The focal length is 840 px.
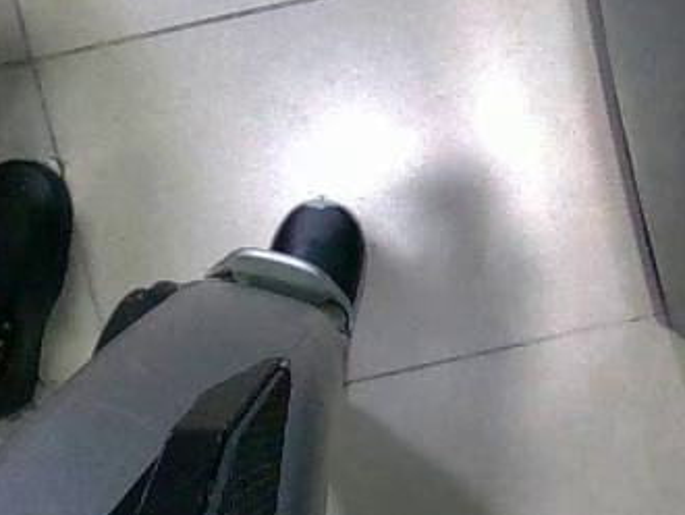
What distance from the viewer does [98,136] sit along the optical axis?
640 mm

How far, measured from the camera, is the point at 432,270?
63.1 centimetres

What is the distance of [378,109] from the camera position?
622 mm

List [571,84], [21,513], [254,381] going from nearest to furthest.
1. [254,381]
2. [21,513]
3. [571,84]

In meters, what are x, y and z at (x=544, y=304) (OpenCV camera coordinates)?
(0.154, 0.036, 0.626)

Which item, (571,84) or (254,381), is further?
(571,84)

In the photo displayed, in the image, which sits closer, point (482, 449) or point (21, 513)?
point (21, 513)

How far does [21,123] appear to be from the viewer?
64.3 cm

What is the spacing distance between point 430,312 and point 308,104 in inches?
7.06

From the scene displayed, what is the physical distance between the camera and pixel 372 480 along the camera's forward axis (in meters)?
0.649

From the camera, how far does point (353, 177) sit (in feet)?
2.062

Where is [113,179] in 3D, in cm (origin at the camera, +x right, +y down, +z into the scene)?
(-16.9, -5.7, 64.3)

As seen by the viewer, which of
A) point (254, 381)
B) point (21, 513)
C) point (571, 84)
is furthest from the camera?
point (571, 84)

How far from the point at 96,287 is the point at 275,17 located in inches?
9.52

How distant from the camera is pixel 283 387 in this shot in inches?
4.39

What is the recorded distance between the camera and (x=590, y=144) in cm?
61.2

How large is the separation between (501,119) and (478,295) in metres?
0.133

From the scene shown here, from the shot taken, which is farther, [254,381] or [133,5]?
[133,5]

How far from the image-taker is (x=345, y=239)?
0.618 meters

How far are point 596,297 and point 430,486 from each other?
0.194m

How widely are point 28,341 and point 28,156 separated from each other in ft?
0.447

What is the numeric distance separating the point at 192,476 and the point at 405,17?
22.32 inches

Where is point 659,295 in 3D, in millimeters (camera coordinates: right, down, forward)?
(240, 29, 616)
